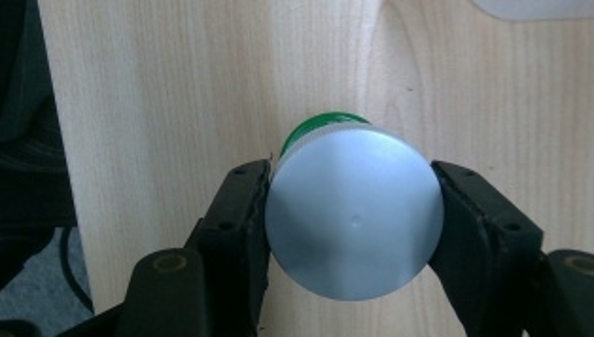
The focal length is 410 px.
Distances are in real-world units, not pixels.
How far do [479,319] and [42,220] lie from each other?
1.187 ft

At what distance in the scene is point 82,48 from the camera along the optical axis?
0.531 ft

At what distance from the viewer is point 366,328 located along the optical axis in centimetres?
18.4

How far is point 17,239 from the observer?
0.41 m

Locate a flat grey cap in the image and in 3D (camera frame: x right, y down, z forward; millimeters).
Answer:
[352, 224], at (11, 11, 83)

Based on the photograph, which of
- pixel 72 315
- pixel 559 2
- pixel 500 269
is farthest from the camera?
pixel 72 315

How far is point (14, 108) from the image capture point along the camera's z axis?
0.845ft

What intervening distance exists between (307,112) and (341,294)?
0.310 feet

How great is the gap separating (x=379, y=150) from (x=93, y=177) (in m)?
0.13

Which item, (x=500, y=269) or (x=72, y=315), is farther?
(x=72, y=315)

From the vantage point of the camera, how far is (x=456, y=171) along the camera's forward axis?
0.09 meters

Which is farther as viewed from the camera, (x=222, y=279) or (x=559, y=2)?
(x=559, y=2)

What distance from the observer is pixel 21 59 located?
24.5 centimetres

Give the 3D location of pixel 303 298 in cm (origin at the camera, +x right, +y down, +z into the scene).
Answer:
(0.3, 5.7, 18.1)

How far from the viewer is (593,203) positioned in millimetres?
173

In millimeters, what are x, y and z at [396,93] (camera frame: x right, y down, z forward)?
(40, -30, 165)

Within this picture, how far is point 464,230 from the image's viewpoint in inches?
3.07

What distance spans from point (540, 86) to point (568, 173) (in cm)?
4.0
